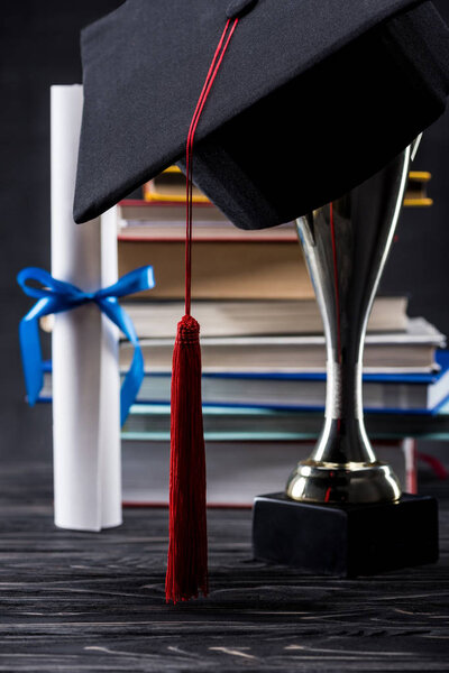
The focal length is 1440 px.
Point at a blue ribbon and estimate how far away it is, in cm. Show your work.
Pixel: (73, 300)
Endpoints: (23, 317), (135, 330)
Size in pixels = √((135 − 23)² + (330 − 317)²) = 113 px
Physical size ≈ 5.5 cm
Depth = focal length × physical size ÷ size in pixels = 1440 × 5.5 ÷ 113 = 70.1 cm
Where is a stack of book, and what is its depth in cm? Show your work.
Pixel: (259, 314)
Endpoints: (118, 249), (446, 395)
Size in pixels = √((446 − 118)² + (395 − 249)²) = 359 px
Physical size ≈ 18.9 cm
Depth = focal length × physical size ÷ size in pixels = 1440 × 18.9 ÷ 359 = 75.8 cm
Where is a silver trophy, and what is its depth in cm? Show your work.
Pixel: (344, 461)
Endpoints: (340, 575), (364, 182)
Size in pixels = √((364 − 340)² + (575 − 182)²) = 394 px
Physical size ≈ 17.0 cm
Depth = focal length × physical size ÷ size in pixels = 1440 × 17.0 ÷ 394 = 62.1 cm
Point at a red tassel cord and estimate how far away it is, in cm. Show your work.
Pixel: (188, 414)
Endpoints: (183, 598), (228, 24)
Size in pixels = √((228 − 183)² + (598 − 24)²) = 576 px
Physical size ≈ 23.0 cm
Depth = focal length × physical size ÷ size in pixels = 1440 × 23.0 ÷ 576 = 57.5 cm
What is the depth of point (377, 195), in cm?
61.1
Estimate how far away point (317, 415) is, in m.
0.745
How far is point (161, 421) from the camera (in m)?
0.753
